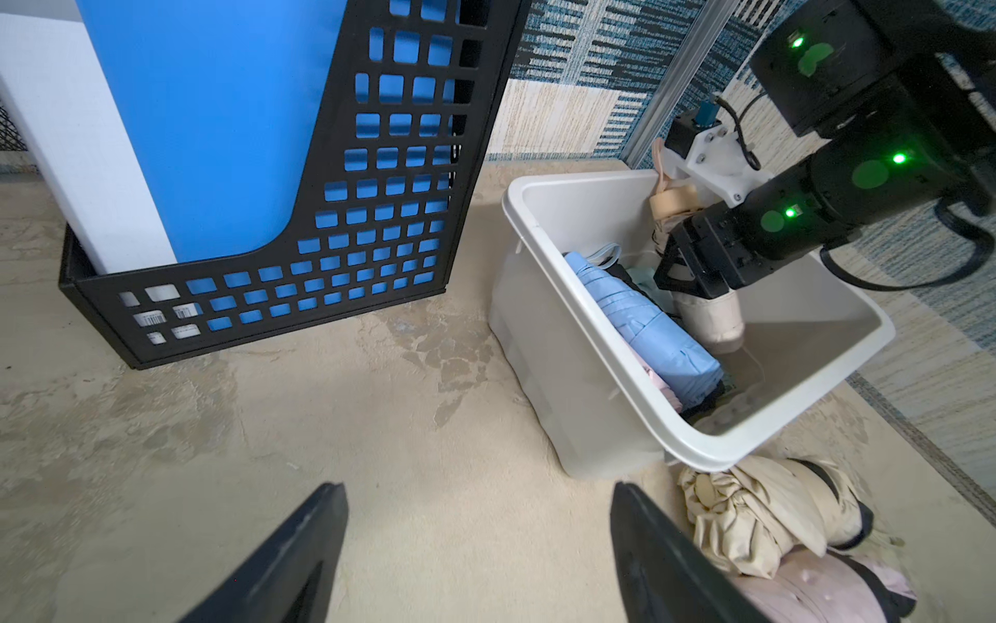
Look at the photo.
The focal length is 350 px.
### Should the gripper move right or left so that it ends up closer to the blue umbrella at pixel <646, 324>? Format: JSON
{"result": "right"}

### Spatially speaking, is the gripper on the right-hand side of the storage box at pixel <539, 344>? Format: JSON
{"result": false}

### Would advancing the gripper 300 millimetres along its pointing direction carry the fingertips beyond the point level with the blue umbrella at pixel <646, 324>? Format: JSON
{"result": true}

